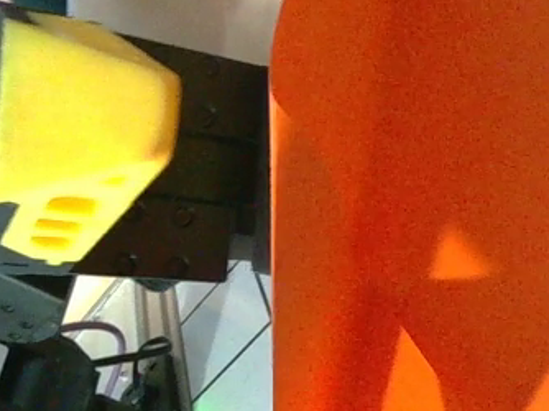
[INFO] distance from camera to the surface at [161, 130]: 11.2 cm
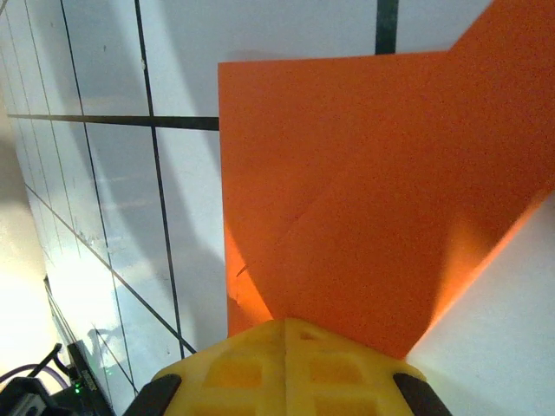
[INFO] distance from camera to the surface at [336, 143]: 6.8 cm
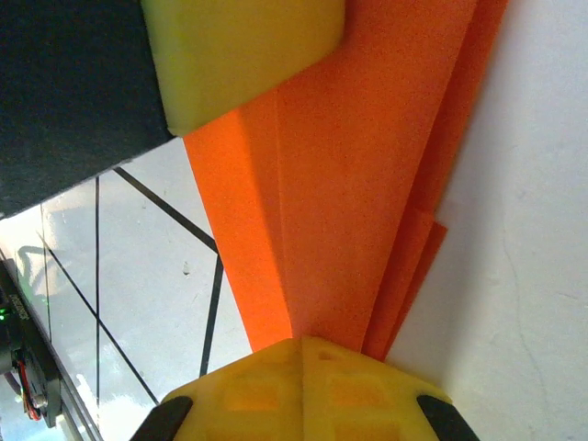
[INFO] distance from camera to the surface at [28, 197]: 5.7 cm
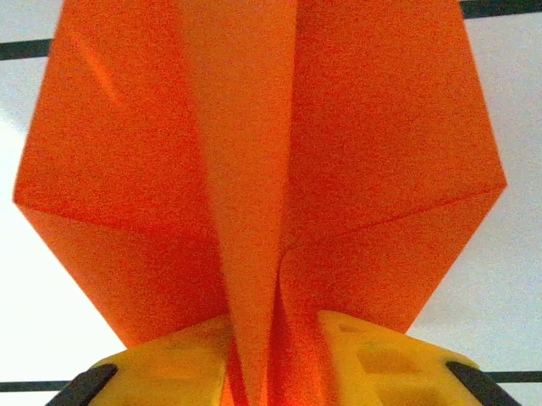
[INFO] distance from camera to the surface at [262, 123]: 8.0 cm
